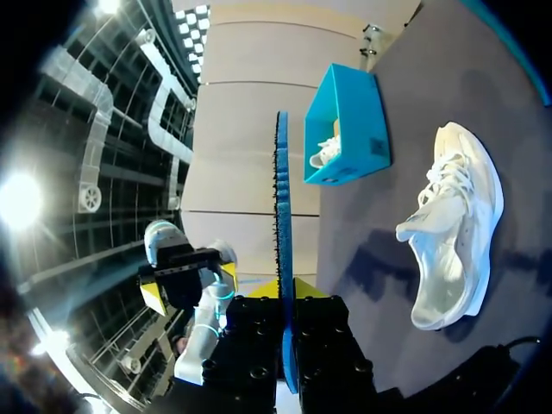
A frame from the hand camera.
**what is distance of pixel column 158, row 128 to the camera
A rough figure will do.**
409 cm.

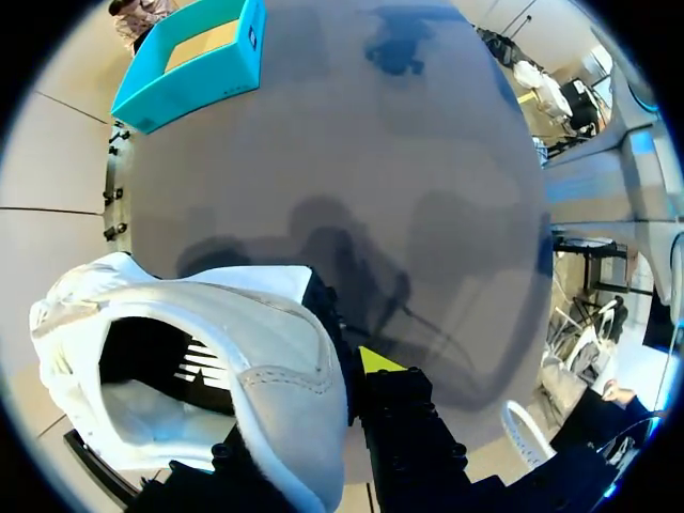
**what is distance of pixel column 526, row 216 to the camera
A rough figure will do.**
37 cm.

